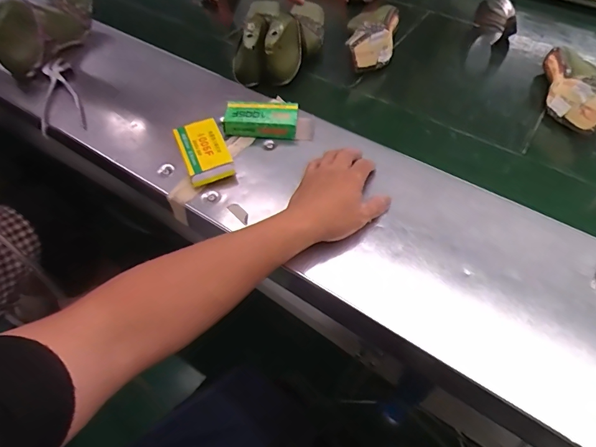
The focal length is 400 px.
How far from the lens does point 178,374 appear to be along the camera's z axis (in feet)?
2.276

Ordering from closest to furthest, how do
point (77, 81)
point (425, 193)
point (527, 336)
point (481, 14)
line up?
point (527, 336)
point (425, 193)
point (77, 81)
point (481, 14)

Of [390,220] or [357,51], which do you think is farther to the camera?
[357,51]

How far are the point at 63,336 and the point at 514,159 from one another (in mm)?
632

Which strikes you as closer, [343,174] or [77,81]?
[343,174]

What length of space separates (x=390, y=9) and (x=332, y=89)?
8.68 inches

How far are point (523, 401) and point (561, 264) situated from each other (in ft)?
0.560

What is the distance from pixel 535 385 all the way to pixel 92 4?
36.10 inches

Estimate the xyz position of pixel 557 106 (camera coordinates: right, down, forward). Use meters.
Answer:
(0.436, -0.196, 0.679)

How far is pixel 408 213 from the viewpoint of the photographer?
518 millimetres

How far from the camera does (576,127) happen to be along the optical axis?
0.659 m

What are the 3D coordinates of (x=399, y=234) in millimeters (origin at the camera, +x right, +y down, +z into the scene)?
(122, 13, 489)

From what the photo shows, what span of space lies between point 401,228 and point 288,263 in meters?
0.148

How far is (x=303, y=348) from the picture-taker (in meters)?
0.736

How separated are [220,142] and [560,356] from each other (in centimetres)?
47.3

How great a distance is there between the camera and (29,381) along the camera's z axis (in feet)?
0.853

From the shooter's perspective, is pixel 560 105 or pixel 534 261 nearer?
pixel 534 261

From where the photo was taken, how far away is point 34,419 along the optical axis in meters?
0.255

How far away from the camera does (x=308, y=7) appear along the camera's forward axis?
751mm

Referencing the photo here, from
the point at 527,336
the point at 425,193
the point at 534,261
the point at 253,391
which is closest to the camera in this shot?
the point at 527,336

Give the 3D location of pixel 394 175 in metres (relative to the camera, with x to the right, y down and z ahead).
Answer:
(0.132, -0.066, 0.551)

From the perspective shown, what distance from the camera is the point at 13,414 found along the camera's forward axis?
0.813 feet

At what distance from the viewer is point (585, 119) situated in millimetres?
640
